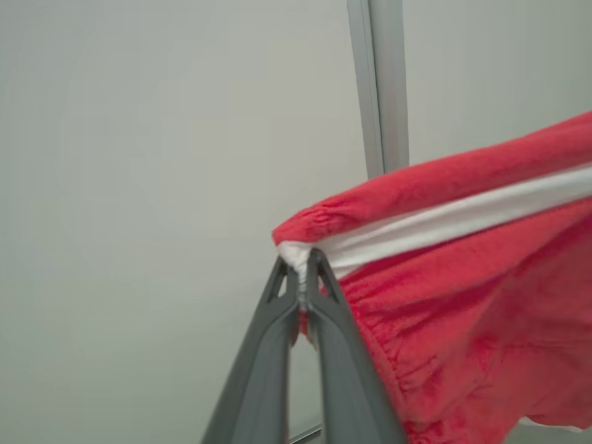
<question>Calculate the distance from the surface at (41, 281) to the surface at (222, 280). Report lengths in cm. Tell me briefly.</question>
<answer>Approximately 21.5 cm.</answer>
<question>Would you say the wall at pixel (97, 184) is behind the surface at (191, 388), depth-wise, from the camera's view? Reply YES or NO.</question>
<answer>NO</answer>
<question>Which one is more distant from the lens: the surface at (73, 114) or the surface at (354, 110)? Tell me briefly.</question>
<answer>I'd go with the surface at (354, 110).</answer>
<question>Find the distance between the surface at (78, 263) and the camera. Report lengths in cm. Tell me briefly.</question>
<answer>Somewhere near 36.9 cm.</answer>
